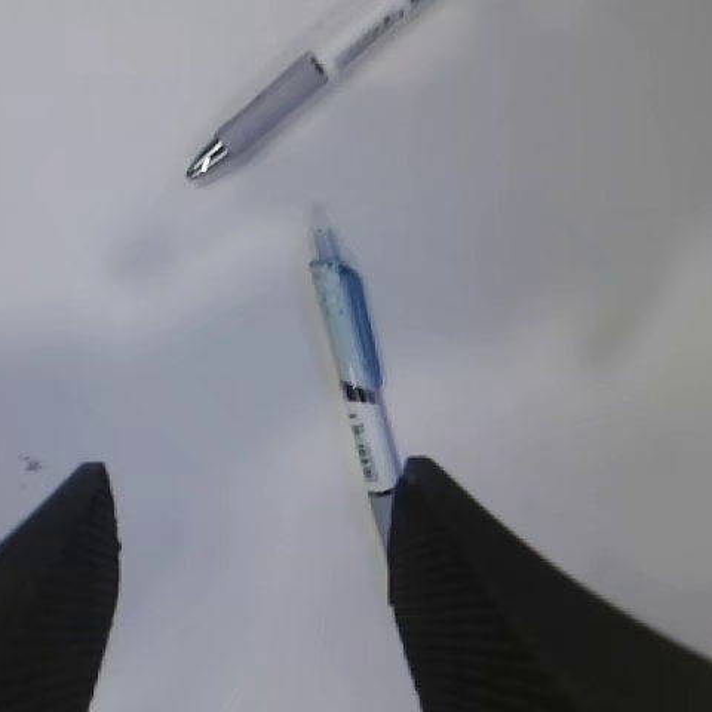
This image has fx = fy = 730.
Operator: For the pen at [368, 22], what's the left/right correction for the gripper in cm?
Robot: The sideways correction needed to align the end effector with the pen at [368, 22] is 4.1 centimetres right.
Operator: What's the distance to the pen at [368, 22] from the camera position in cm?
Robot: The depth of the pen at [368, 22] is 23.4 centimetres.
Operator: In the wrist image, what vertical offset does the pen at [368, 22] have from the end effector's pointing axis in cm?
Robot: In the wrist camera image, the vertical offset of the pen at [368, 22] from the gripper's pointing line is 6.5 centimetres up.
